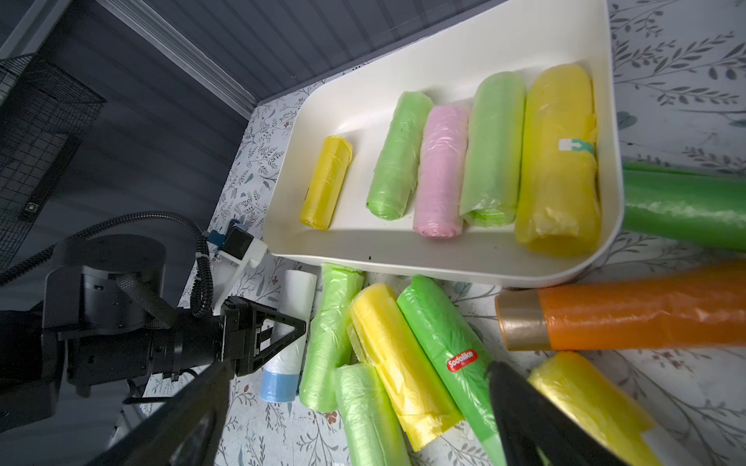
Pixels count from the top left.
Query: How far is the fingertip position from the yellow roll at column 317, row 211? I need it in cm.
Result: 29 cm.
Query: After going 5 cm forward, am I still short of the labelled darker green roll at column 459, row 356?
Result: Yes.
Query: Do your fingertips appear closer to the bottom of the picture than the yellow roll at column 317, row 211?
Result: Yes.
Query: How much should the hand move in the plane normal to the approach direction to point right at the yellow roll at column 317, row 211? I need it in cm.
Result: Left by 6 cm, down by 5 cm.
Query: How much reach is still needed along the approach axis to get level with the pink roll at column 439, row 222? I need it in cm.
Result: 17 cm.
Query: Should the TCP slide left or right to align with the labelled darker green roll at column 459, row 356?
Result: Right.
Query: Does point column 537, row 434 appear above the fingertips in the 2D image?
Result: No.
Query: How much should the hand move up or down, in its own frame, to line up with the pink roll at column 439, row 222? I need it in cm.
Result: Down by 2 cm.
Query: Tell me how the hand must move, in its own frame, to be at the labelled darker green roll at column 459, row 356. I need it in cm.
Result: Right by 8 cm, down by 9 cm, forward by 8 cm.
